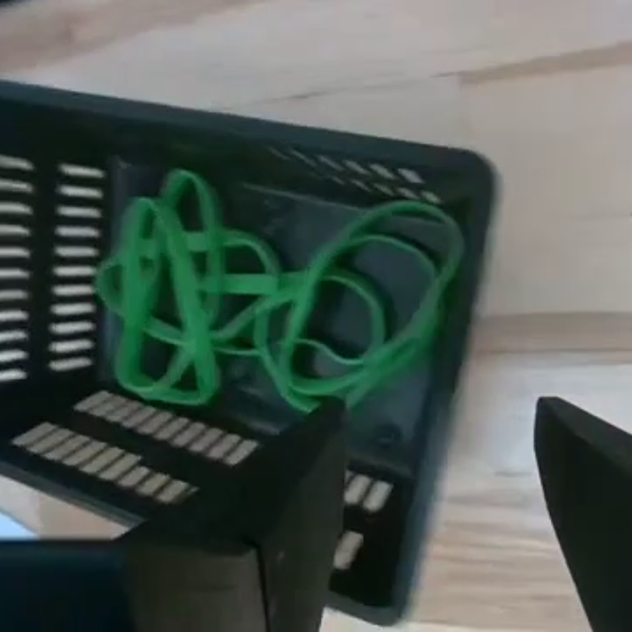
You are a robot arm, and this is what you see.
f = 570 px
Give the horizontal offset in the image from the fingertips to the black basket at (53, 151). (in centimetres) left 12.4 cm
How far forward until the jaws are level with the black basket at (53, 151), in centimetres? 9.8 cm
